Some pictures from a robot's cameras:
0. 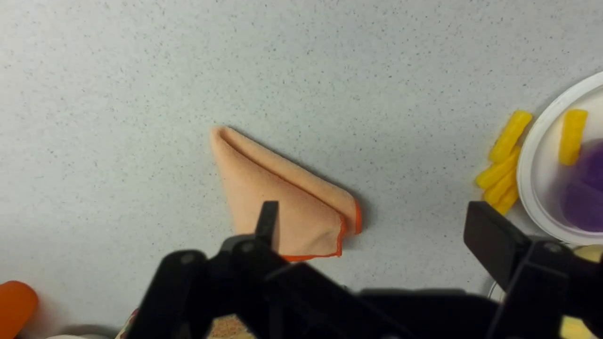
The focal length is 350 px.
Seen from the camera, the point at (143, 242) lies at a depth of 42 centimetres.
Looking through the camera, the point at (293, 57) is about 33 centimetres away.
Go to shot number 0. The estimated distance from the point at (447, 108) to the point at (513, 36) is 8 centimetres.
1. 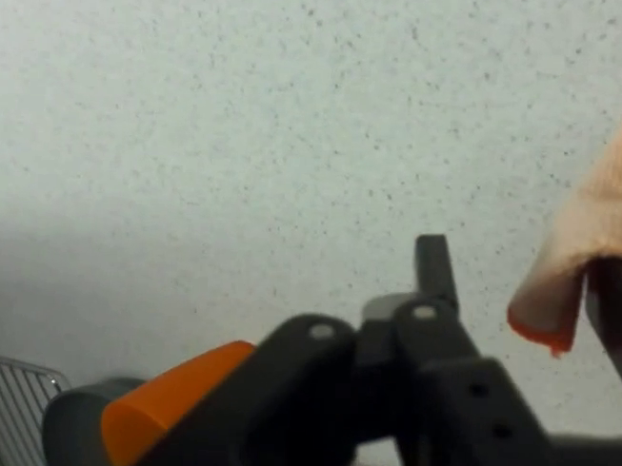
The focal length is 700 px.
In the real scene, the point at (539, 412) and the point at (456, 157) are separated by 12 centimetres, point to point.
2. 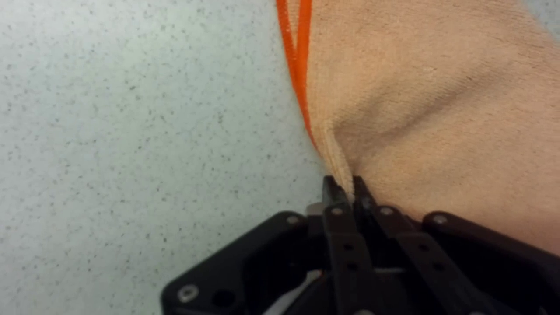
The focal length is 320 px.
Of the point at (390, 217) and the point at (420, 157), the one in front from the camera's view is the point at (390, 217).
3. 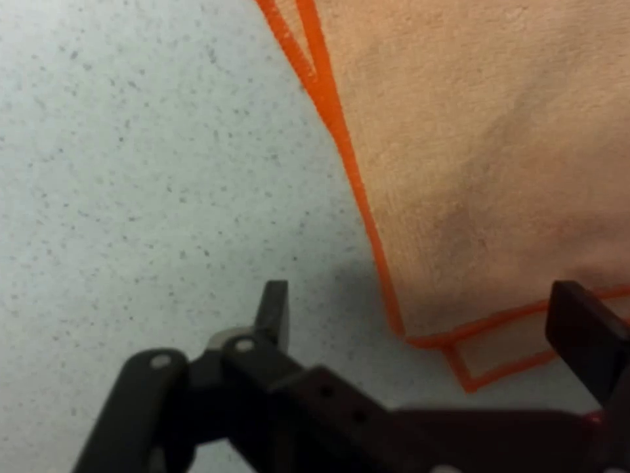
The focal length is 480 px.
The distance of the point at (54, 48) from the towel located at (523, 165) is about 17 centimetres.
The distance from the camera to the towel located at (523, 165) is 18 centimetres.
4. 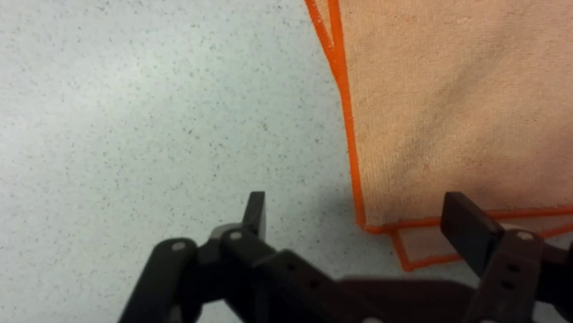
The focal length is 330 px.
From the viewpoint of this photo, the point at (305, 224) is 21 centimetres away.
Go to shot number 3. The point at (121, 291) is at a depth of 20 centimetres.
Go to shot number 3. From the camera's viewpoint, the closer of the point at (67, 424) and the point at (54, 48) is the point at (54, 48).
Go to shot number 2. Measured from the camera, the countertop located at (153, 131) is 18 centimetres away.
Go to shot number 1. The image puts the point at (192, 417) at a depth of 10 centimetres.
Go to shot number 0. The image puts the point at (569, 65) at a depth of 31 centimetres.
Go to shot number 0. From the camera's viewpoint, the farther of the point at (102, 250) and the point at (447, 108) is the point at (102, 250).
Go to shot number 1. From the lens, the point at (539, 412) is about 31 centimetres away.
